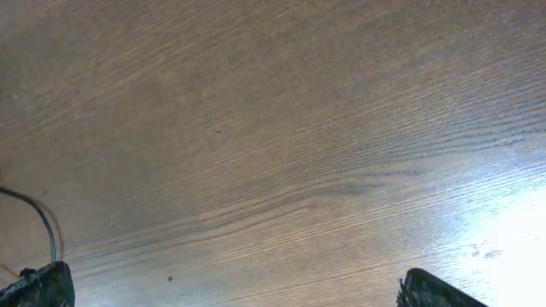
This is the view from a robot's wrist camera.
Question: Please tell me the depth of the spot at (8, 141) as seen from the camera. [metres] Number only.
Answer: 0.386

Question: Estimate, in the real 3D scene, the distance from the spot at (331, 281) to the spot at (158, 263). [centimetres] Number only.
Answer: 18.2

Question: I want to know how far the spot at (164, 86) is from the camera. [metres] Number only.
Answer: 0.341

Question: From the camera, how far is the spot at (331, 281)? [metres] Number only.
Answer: 0.362

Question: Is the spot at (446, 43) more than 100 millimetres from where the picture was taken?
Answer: Yep.

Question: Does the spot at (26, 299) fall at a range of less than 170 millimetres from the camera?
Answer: Yep.

